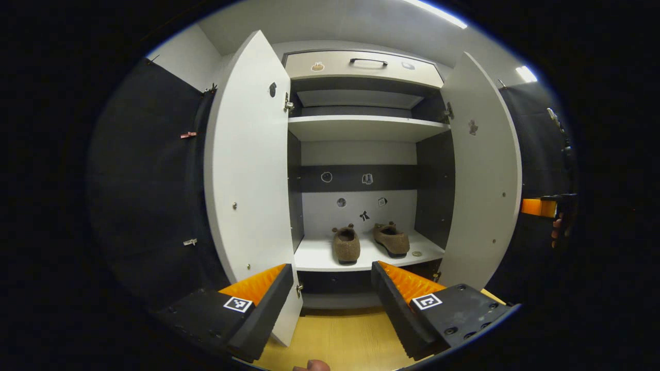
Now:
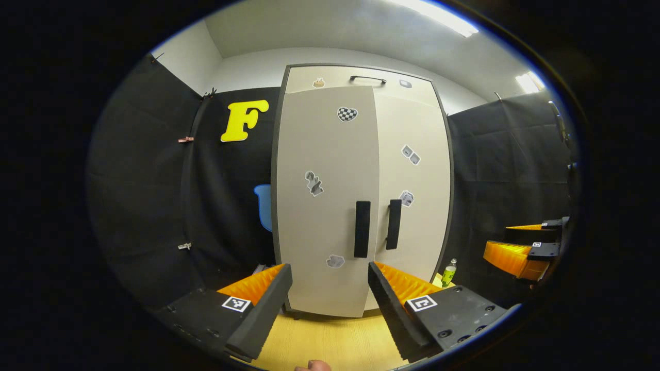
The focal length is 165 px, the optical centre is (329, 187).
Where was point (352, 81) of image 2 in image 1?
[352, 64]
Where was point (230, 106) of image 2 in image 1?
hidden
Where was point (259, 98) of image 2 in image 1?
hidden
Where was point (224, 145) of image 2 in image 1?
hidden
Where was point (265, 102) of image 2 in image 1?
hidden
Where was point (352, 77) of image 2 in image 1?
[352, 60]
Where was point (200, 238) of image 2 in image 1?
[206, 234]
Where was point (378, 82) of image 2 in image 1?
[379, 64]
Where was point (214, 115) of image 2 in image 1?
hidden
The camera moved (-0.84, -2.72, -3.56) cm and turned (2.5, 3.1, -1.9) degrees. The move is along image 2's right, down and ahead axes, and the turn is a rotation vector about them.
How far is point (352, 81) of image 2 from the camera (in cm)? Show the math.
Match in image 1: (352, 64)
Lens distortion: too large to triangulate
Depth by eye ≈ 45.7 cm
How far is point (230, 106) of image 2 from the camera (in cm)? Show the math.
Match in image 1: hidden, so can't triangulate
Depth by eye ≈ 85.5 cm
